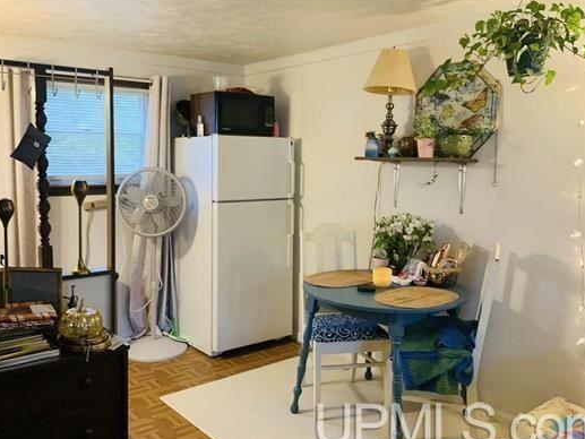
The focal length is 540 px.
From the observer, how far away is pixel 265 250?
158 inches

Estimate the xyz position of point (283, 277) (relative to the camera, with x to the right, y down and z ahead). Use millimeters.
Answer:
(-71, 445, 4143)

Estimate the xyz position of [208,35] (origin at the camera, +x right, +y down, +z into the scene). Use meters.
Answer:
(-0.54, -1.18, 3.42)

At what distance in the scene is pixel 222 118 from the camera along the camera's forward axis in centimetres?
378

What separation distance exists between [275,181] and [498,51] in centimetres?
200

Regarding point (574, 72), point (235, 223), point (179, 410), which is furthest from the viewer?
point (235, 223)

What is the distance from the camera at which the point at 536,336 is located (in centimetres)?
283

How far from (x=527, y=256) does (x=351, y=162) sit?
1.35 metres

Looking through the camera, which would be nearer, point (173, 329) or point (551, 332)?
point (551, 332)

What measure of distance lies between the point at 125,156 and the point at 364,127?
1824 millimetres

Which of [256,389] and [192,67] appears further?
[192,67]

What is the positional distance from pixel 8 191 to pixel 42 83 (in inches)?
34.3

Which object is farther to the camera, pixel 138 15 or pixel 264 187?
pixel 264 187

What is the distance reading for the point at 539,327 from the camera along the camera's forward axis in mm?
2820

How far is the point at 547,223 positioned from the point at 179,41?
2.52 meters

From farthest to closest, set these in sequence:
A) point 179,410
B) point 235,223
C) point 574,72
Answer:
point 235,223
point 179,410
point 574,72

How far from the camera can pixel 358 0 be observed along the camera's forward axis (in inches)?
104

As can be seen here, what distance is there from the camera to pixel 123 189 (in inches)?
141

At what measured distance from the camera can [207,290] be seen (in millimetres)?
3878

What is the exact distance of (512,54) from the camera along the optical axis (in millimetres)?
2307

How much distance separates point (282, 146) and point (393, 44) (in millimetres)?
1098

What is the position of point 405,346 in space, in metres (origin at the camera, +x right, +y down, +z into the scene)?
(0.57, 0.64, 2.76)

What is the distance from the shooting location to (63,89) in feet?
12.1
